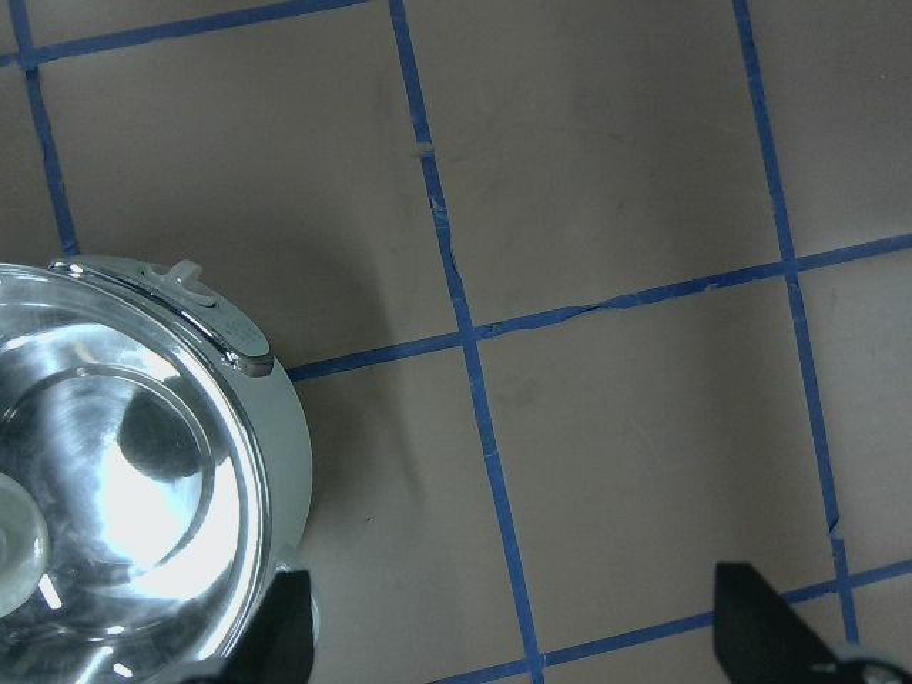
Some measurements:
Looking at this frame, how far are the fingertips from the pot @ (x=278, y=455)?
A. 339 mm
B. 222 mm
B. 222 mm
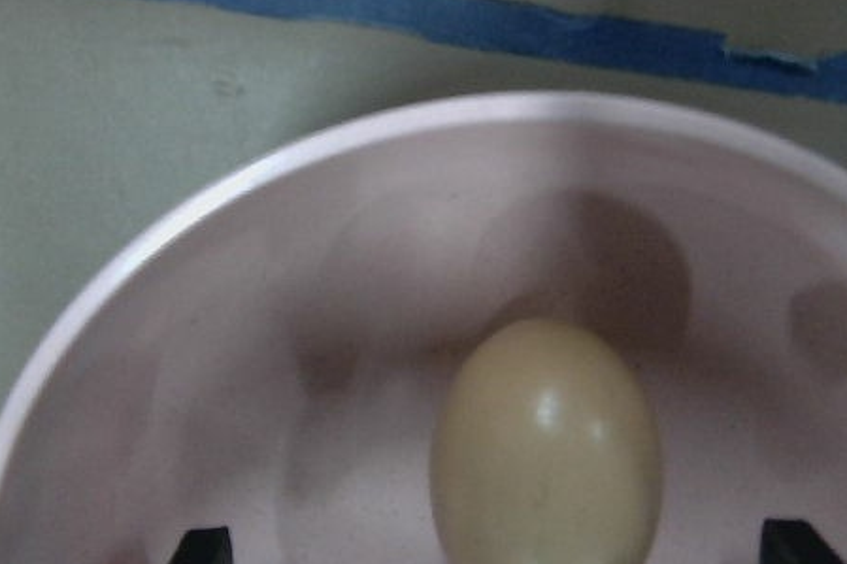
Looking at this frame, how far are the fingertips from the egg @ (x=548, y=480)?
24 mm.
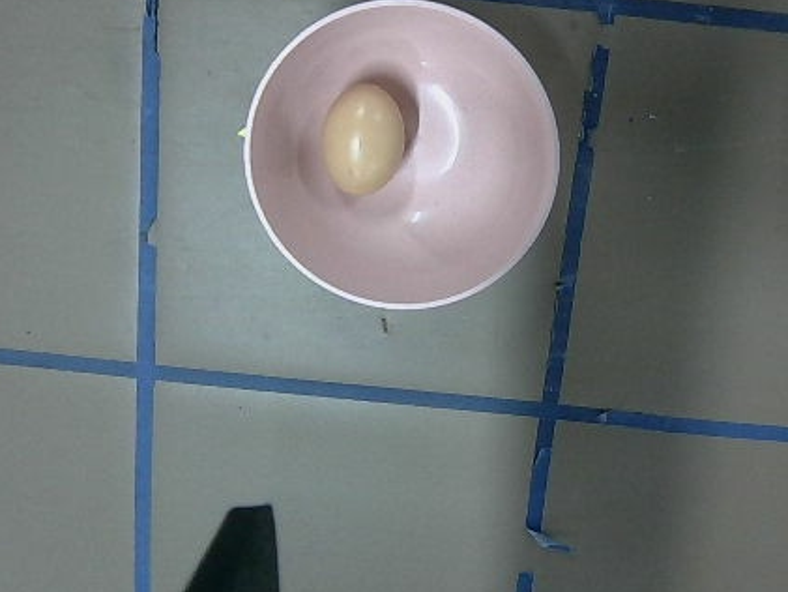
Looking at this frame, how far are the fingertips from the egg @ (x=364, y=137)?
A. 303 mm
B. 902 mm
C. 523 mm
A. 303 mm
